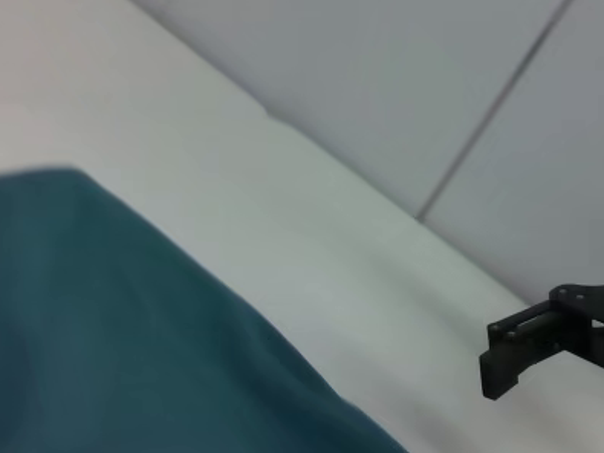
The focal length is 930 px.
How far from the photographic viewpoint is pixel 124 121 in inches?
27.89

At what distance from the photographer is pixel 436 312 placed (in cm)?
73.3

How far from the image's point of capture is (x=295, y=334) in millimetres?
558

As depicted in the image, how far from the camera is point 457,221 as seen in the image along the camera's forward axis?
3.014 ft

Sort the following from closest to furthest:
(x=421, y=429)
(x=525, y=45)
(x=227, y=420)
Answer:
1. (x=227, y=420)
2. (x=421, y=429)
3. (x=525, y=45)

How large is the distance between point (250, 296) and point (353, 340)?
0.260 feet

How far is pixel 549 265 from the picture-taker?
2.908ft

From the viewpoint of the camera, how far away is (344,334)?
59.8 centimetres

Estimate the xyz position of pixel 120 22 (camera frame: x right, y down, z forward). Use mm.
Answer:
(-185, -208, 945)

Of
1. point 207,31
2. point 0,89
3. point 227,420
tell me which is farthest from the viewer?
point 207,31

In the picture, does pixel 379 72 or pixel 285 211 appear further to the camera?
pixel 379 72

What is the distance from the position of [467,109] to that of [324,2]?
18.5cm

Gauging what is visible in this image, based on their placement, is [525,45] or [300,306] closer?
[300,306]

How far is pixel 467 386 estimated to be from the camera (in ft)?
2.097

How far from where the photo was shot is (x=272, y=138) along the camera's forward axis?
0.901 meters

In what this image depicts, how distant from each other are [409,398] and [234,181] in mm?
244

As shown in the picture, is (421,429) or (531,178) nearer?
(421,429)

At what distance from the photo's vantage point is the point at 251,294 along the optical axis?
0.569 metres

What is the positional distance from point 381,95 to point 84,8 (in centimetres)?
30.6

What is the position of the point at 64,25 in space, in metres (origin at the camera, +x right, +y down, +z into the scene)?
(-0.211, -0.179, 0.829)

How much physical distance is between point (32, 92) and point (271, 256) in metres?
0.203

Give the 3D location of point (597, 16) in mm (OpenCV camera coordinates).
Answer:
(265, -189, 836)

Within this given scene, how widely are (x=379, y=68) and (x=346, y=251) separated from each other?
10.58 inches
